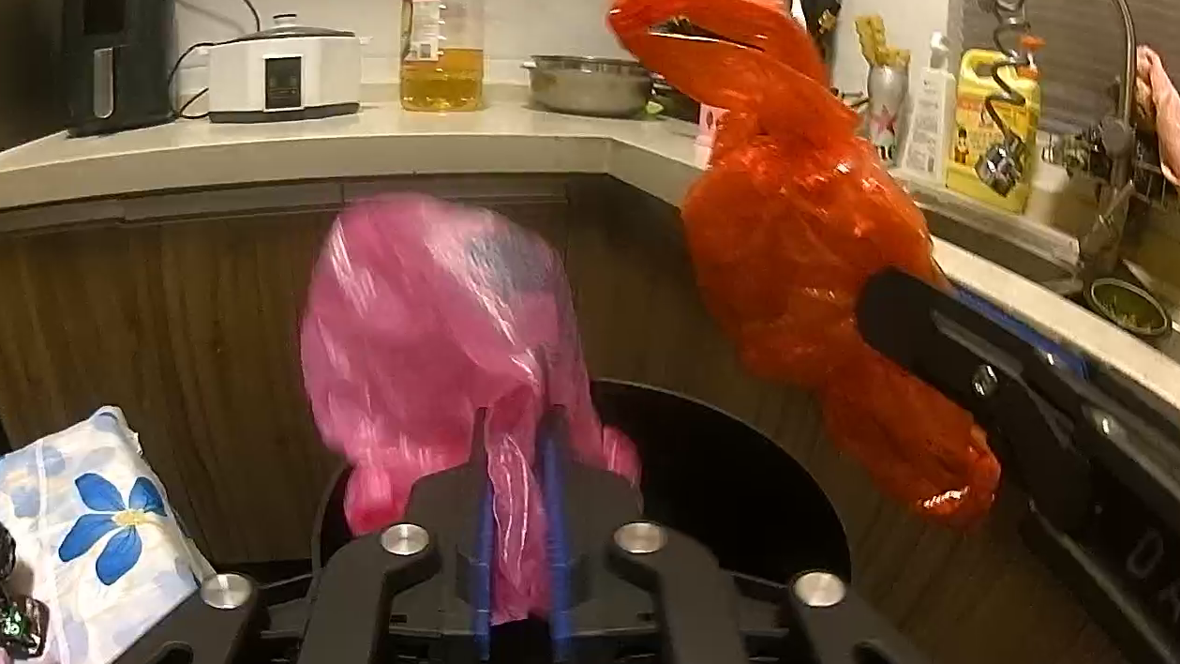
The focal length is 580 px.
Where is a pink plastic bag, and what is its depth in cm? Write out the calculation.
Position in the image: (430, 320)
Edges: (348, 469), (588, 372)
Size in the image = sqrt((588 - 348)^2 + (469 - 372)^2) = 259 px
Real size: about 5.9 cm
Depth = focal length * real size / size in the image = 580 * 5.9 / 259 = 13.2 cm
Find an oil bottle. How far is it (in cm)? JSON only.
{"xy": [441, 29], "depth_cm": 94.4}
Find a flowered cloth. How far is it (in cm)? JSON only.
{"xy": [82, 518], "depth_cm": 26.6}
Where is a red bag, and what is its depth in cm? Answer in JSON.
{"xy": [795, 237], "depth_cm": 11.6}
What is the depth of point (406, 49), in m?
0.966
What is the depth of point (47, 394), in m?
0.634
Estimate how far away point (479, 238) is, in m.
0.126
